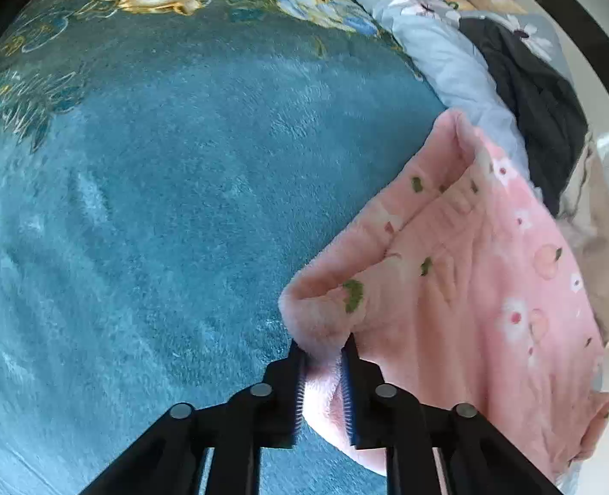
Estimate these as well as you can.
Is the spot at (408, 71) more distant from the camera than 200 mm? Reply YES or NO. YES
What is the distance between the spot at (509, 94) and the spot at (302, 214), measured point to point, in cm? ~43.7 cm
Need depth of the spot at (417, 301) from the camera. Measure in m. Depth: 0.145 m.
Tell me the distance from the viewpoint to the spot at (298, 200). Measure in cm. It's roughly 14.2 cm from the lens.
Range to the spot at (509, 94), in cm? About 28.1 cm.
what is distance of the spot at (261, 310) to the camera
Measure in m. 0.117 m or so.
